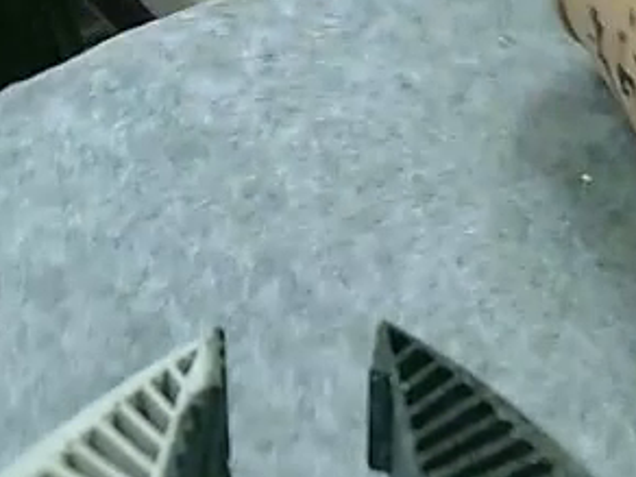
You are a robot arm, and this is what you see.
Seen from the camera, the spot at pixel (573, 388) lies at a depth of 0.193 m.
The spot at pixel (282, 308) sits 0.209 m from the camera.
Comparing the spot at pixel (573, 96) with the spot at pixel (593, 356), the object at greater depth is the spot at pixel (573, 96).
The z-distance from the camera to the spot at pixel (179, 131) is 0.240 m.
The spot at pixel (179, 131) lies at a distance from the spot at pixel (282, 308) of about 0.058 m.
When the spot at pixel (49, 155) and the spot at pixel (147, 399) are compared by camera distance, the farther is the spot at pixel (49, 155).
